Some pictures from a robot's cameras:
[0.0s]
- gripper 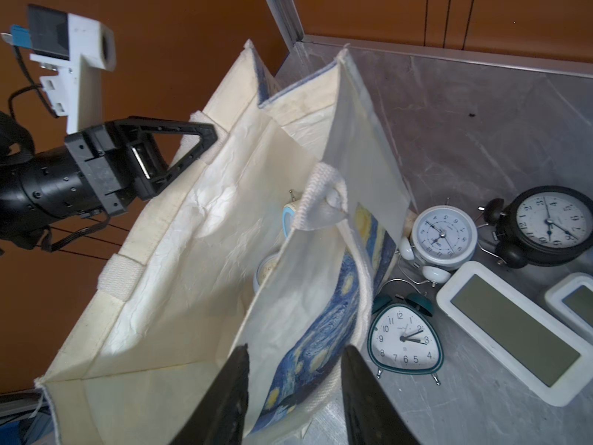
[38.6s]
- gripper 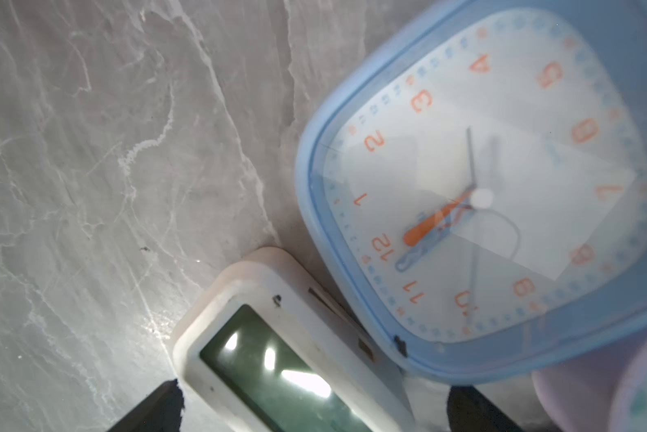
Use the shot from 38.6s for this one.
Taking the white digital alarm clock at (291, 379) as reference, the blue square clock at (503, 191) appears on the right side in the photo.
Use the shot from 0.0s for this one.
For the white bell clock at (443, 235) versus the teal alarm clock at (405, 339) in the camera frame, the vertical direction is up.
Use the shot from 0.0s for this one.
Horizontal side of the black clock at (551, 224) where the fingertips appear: left
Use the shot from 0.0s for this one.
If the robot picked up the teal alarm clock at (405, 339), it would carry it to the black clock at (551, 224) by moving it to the right in the frame.
